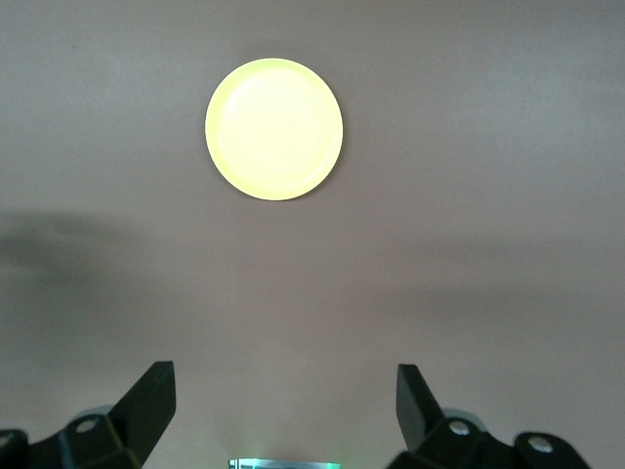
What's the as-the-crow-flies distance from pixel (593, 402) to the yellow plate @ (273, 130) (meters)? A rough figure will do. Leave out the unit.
0.66
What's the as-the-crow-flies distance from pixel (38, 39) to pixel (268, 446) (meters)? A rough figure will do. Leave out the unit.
0.71
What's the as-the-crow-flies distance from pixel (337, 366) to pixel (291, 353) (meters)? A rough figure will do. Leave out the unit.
0.08
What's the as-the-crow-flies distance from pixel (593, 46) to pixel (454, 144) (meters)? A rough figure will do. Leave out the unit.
0.21
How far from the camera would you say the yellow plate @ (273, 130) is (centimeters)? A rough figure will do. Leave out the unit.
52
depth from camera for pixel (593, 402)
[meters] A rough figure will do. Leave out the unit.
0.61
